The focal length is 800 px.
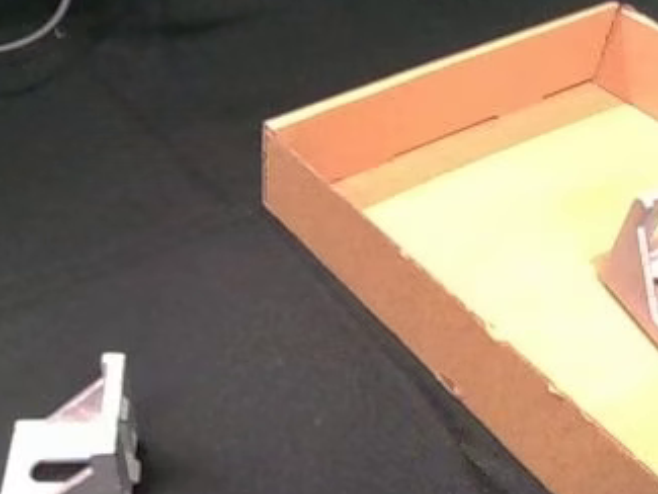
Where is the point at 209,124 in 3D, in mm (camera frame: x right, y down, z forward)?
(-58, -58, 388)

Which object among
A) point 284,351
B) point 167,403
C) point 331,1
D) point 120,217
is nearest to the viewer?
point 167,403

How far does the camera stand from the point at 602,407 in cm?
27.9

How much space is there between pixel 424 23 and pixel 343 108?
0.541ft

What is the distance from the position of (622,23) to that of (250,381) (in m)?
0.263

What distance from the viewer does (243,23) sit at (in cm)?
46.3

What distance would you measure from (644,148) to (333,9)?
192mm

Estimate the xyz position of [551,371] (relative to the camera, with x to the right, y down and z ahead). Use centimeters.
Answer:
(7.7, 4.4, 28.9)

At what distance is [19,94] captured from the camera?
395 millimetres

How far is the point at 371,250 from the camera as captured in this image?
0.947 ft

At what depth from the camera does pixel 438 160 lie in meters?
0.376

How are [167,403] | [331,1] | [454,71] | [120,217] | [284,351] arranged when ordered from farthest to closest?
[331,1], [454,71], [120,217], [284,351], [167,403]

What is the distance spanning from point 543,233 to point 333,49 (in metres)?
0.169

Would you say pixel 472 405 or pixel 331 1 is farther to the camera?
pixel 331 1

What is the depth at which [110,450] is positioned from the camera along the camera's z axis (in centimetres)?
20.0

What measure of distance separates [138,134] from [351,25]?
0.508 feet

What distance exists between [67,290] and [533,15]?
32.5cm

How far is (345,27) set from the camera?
469 mm

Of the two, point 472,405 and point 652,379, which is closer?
point 472,405

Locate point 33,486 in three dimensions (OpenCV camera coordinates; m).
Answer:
(-0.089, 0.073, 0.227)

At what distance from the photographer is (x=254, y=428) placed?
260 mm

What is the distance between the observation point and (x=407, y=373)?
0.283m

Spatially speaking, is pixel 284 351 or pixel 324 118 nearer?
pixel 284 351
